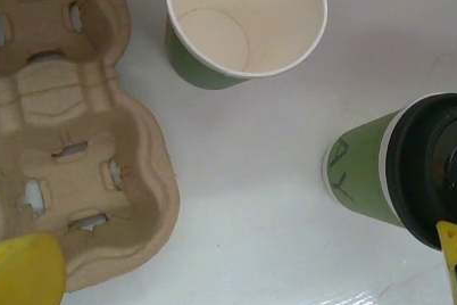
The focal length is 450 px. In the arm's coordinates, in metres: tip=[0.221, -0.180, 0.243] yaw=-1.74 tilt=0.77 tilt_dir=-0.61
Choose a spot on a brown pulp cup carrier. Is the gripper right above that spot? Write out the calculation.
Brown pulp cup carrier: at (65, 158)
Where the gripper would land: (167, 218)
Error right in the image ≈ -0.059 m
Error up in the image ≈ 0.036 m
Image right, in the arm's axes = (cos(yaw), sin(yaw)) = (cos(-1.74), sin(-1.74)) = (-0.168, -0.986)
Image up, in the arm's axes = (-sin(yaw), cos(yaw)) = (0.986, -0.168)
Move = error right · image right + error up · image up = -0.059 · (-0.168, -0.986) + 0.036 · (0.986, -0.168) = (0.045, 0.052) m
Goal = tip + move = (0.221, -0.180) + (0.045, 0.052) = (0.266, -0.128) m
Distance to move = √(0.045² + 0.052²) = 0.069 m
Lined up (within 0.02 m)? 0.069 ≥ 0.02, so no
